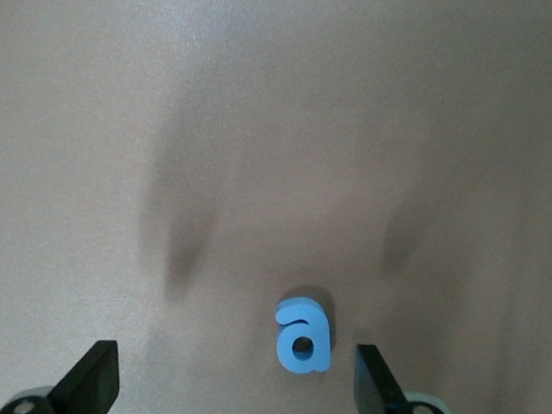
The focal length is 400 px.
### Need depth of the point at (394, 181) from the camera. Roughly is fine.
~17 centimeters

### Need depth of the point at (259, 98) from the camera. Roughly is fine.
~17 centimeters

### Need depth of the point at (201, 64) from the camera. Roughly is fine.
~16 centimeters

